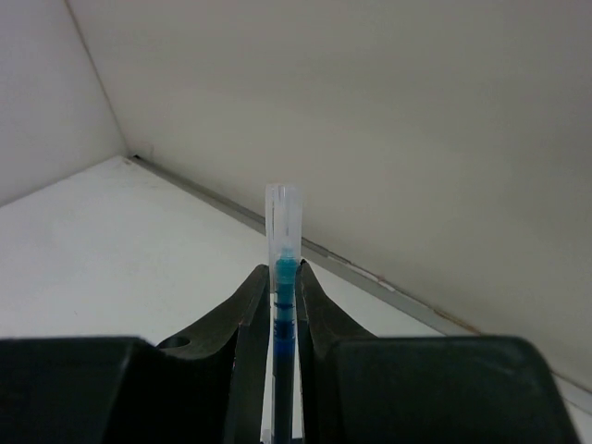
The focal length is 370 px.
In this picture, how far from the camera is the spot at (154, 157) in cm? Round it.
Answer:
81cm or so.
In this picture, how far from the camera is the spot at (421, 269) in cm? Round it.
Answer:
45cm or so.
In this picture, how far from the camera is the spot at (140, 331) in cm? Round it.
Answer:
46cm or so.
In this picture, how far from the camera is the spot at (54, 136) in cm? Round it.
Answer:
76cm or so.
In this picture, how far from the camera is the spot at (387, 227) in cm? Round it.
Answer:
46cm or so.
In this picture, how far from the camera is the spot at (302, 79) in cm? Round it.
Answer:
43cm or so.
